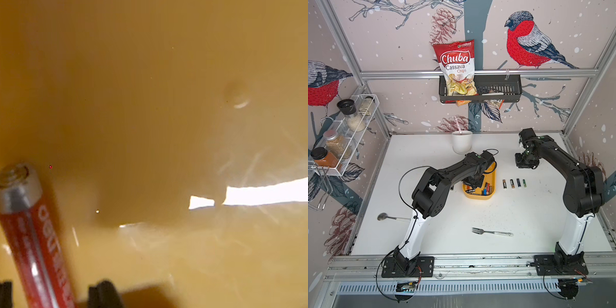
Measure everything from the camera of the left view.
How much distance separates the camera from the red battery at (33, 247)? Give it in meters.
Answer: It's about 0.106 meters away.
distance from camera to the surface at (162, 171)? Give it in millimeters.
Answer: Looks like 109 millimeters.
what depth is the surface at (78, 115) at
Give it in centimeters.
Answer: Close to 10.2 centimeters.
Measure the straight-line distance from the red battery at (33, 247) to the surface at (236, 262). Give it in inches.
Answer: Straight line: 2.2 inches.
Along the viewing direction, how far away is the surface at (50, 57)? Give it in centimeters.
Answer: The surface at (50, 57) sits about 9.5 centimeters away.
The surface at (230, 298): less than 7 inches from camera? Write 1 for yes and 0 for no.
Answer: 1
